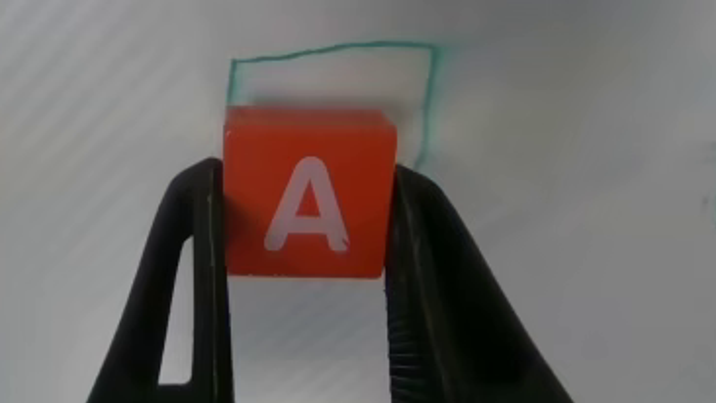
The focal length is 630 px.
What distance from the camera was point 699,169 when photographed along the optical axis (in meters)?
0.16

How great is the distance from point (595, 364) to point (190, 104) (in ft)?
0.41

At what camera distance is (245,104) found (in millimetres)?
132

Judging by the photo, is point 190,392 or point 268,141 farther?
point 268,141

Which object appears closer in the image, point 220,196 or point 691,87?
point 220,196

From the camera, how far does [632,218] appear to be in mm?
160

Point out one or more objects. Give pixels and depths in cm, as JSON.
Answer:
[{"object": "block", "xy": [308, 190], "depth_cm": 11.2}]

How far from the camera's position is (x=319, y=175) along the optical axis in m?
0.11

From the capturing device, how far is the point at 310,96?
134 mm

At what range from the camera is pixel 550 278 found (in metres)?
0.17

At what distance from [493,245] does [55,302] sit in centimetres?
10.7

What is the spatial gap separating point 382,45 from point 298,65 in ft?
0.06

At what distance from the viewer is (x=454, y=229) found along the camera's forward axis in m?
0.11

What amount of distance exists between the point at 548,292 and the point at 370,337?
4.5 cm

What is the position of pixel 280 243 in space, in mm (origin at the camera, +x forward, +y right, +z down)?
(115, -14, 8)

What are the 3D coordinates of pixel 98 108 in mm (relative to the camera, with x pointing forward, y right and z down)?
(127, -55, -20)

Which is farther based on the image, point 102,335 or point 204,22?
point 102,335

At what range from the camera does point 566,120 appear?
0.15 m
